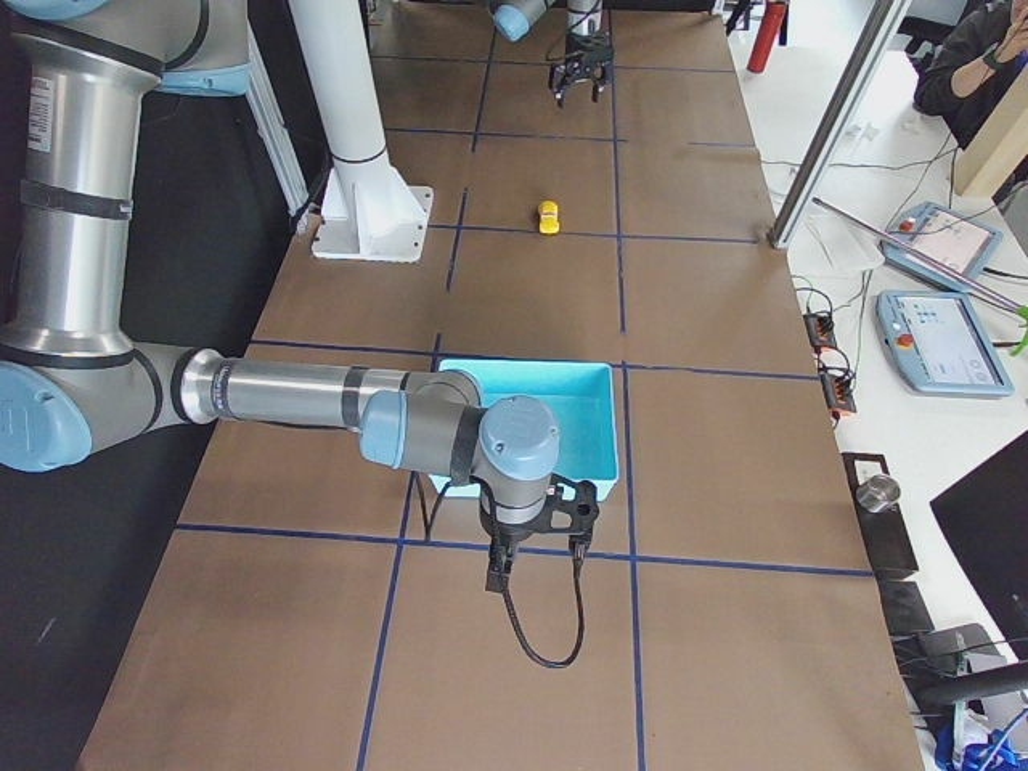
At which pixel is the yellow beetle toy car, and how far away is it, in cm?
(548, 209), 147.5 cm
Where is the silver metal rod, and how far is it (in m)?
(924, 256), 1.499 m
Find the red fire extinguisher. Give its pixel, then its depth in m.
(758, 60), 2.086 m
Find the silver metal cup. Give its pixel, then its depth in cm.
(874, 493), 108.3 cm
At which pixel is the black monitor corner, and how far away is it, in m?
(985, 513), 0.899 m
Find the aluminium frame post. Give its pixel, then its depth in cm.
(884, 24), 101.8 cm
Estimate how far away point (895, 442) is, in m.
1.258
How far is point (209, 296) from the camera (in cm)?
127.1
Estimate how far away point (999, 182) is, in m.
1.680
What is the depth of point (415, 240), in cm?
143.3
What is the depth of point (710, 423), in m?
1.159
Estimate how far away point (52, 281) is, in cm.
56.8
